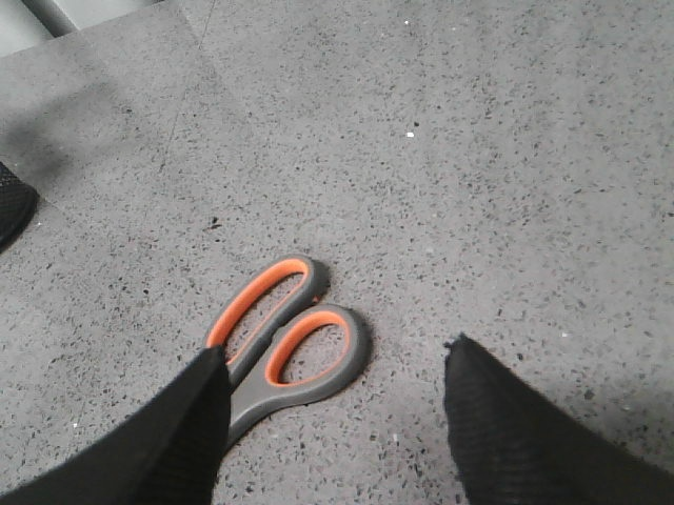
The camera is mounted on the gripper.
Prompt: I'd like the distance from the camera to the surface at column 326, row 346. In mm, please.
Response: I'd say 241 millimetres.

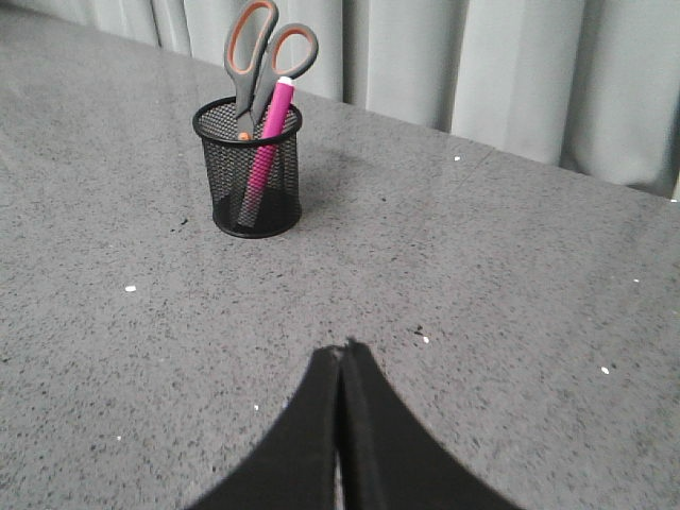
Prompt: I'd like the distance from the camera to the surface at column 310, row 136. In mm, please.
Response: I'd say 620 millimetres.

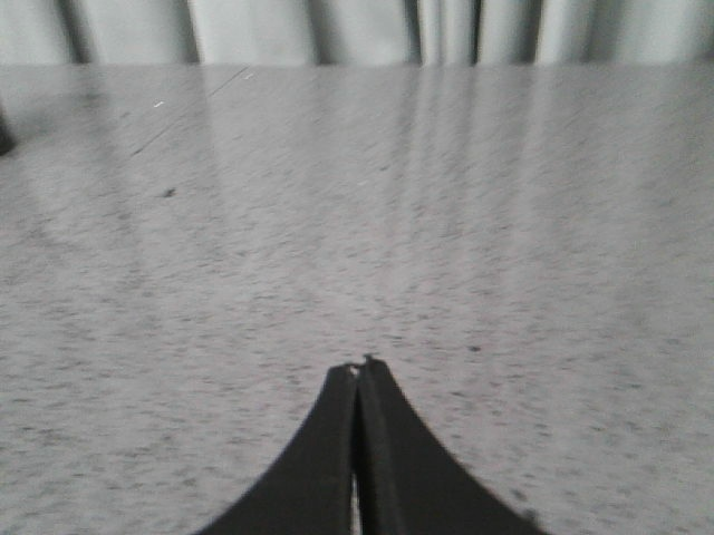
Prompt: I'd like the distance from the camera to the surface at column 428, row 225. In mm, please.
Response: I'd say 291 millimetres.

